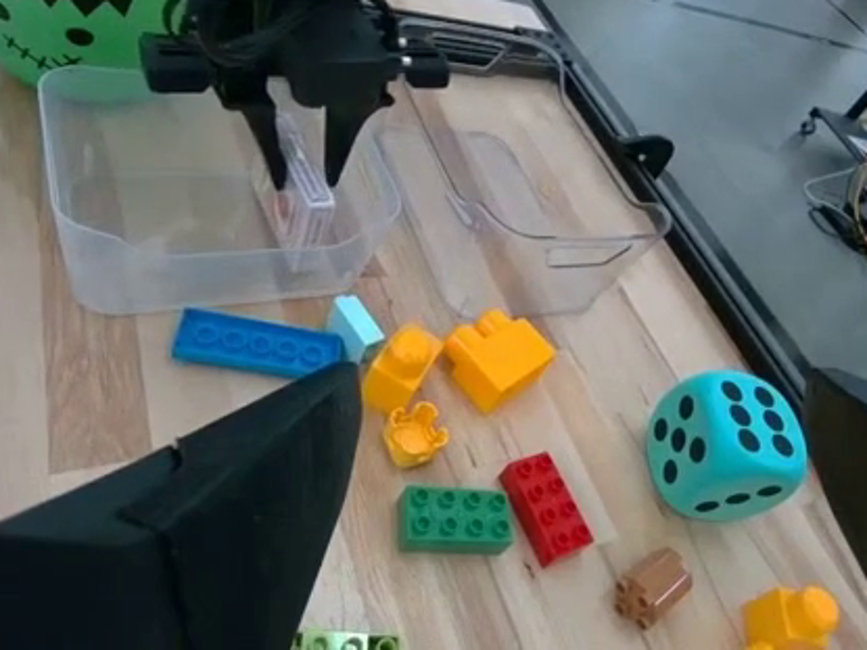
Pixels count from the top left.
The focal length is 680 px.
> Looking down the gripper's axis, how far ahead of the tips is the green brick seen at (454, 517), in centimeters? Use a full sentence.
To be level with the green brick seen at (454, 517), the gripper must still advance 22.5 centimeters.
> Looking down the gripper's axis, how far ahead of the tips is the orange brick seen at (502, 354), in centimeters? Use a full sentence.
To be level with the orange brick seen at (502, 354), the gripper must still advance 33.2 centimeters.
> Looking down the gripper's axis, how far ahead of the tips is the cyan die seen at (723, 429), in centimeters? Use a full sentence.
To be level with the cyan die seen at (723, 429), the gripper must still advance 29.0 centimeters.
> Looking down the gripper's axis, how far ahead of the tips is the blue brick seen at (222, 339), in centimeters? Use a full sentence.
To be level with the blue brick seen at (222, 339), the gripper must still advance 27.8 centimeters.
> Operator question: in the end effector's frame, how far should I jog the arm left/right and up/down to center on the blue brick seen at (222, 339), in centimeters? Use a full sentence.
Aligning the claw with the blue brick seen at (222, 339) in the gripper's own frame takes 19.4 centimeters to the left and 12.6 centimeters down.
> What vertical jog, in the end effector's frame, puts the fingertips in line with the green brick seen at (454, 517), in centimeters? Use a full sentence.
The TCP, moving up or down in the tool frame to center on the green brick seen at (454, 517), needs to go 21.4 centimeters down.
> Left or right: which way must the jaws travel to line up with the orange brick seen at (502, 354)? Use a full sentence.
For alignment with the orange brick seen at (502, 354), the direction of travel is left.
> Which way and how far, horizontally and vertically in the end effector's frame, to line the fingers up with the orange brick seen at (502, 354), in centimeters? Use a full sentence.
Aligning the claw with the orange brick seen at (502, 354) in the tool frame takes 2.5 centimeters to the left and 16.2 centimeters down.
